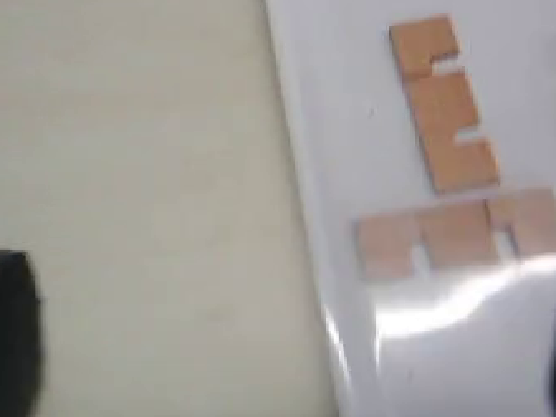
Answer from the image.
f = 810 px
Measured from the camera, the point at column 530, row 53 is 32.6 cm away.
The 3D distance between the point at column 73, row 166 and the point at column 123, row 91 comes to 3.7 cm.
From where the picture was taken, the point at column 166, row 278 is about 32.4 cm away.
